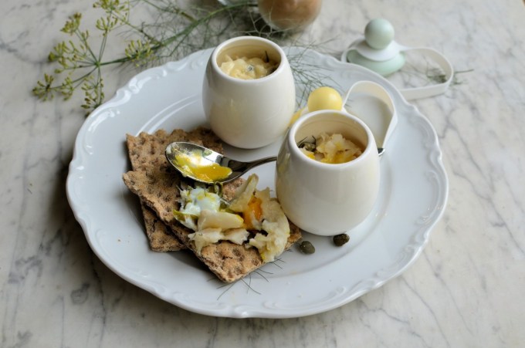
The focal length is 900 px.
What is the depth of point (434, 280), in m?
0.629
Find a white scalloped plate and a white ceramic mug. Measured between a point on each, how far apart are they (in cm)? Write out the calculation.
White scalloped plate: pixel (286, 274), depth ~ 60.2 cm
White ceramic mug: pixel (326, 181), depth ~ 58.1 cm
Difference in the image plane ~ 6.7 cm
Depth difference = 60.2 - 58.1 = 2.1 cm
Straight-line distance = sqrt(difference in the image plane**2 + depth difference**2) = sqrt(6.7**2 + 2.1**2) = 7.0 cm
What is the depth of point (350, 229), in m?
0.621
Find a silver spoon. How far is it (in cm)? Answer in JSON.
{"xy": [207, 160], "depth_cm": 65.9}
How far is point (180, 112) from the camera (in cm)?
71.2
